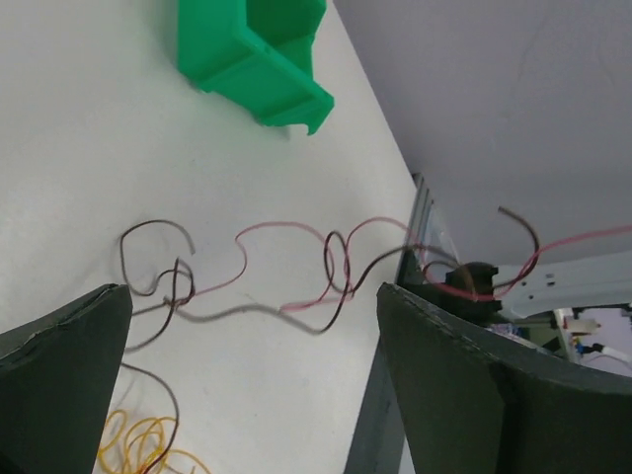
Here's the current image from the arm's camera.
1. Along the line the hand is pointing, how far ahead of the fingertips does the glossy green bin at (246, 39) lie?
23.5 centimetres
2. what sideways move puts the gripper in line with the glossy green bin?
left 0.8 centimetres
